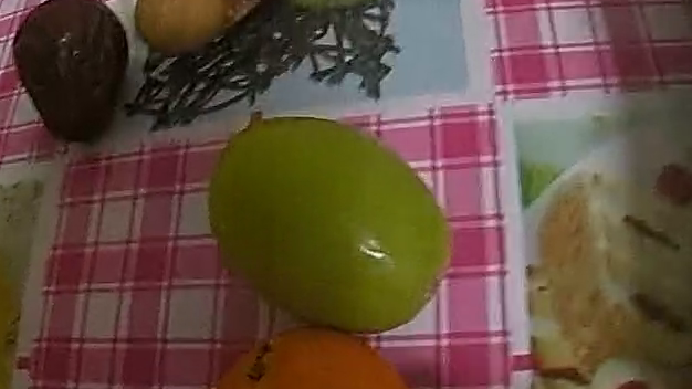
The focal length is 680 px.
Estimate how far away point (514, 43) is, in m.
0.16
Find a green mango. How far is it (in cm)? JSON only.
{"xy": [324, 216], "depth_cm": 11.9}
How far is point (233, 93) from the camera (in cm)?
17.4
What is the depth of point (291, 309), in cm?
13.0
